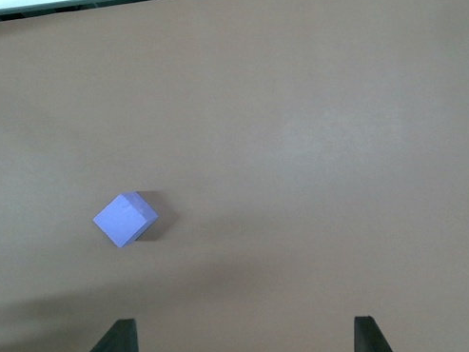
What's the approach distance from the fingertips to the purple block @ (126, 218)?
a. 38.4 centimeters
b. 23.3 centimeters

a. 38.4 centimeters

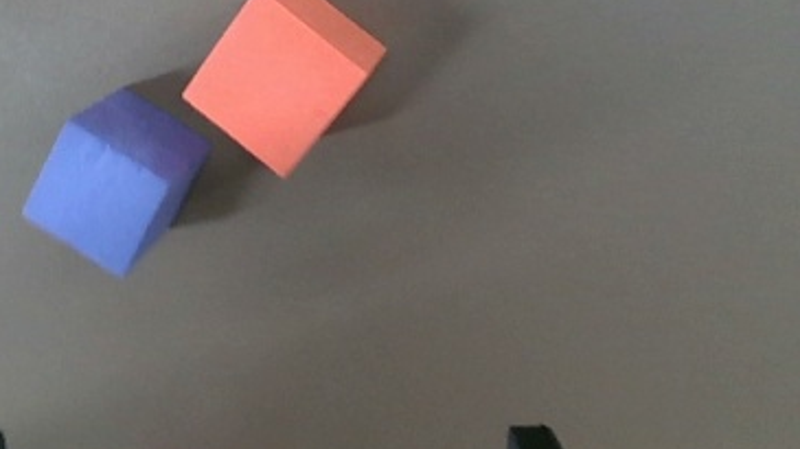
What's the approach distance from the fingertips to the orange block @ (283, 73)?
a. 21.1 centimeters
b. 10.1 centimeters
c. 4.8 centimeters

a. 21.1 centimeters

